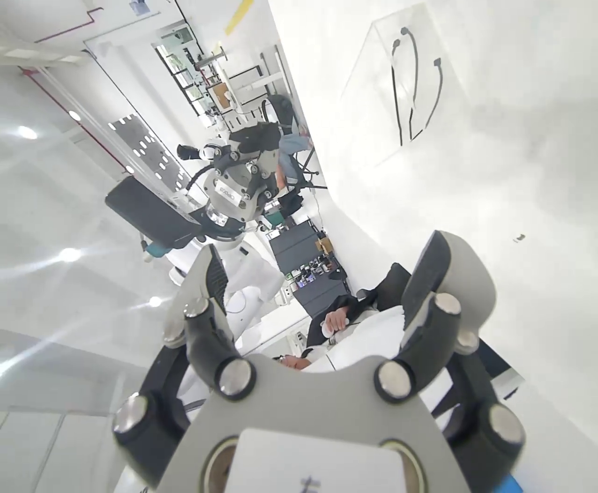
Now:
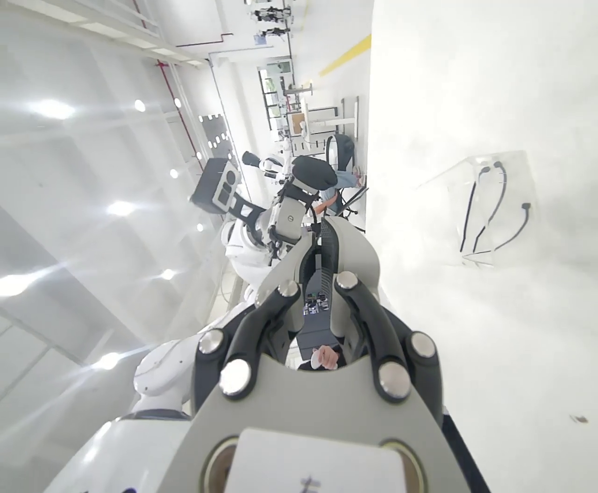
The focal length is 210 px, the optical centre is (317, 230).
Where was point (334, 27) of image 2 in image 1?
out of view
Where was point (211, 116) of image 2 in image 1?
[123, 120]
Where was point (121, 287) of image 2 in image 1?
[110, 332]
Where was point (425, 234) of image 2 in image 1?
[370, 148]
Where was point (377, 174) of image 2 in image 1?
[312, 111]
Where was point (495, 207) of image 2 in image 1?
[415, 82]
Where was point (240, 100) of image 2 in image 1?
[147, 89]
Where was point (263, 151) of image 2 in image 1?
[198, 139]
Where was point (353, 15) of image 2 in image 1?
out of view
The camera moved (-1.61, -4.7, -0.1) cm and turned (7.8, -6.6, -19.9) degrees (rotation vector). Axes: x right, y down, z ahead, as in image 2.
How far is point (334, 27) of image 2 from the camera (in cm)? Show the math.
In image 1: out of view, so can't triangulate
Depth ≈ 289.5 cm
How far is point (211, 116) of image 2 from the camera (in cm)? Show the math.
In image 1: (123, 120)
Lens distortion: small
Corrected for the turn = (123, 120) rotated by (-7.8, 6.6, 19.9) degrees = (211, 115)
Parallax in y = 115 − 116 = -1 px, too small to triangulate
Depth ≈ 562.0 cm
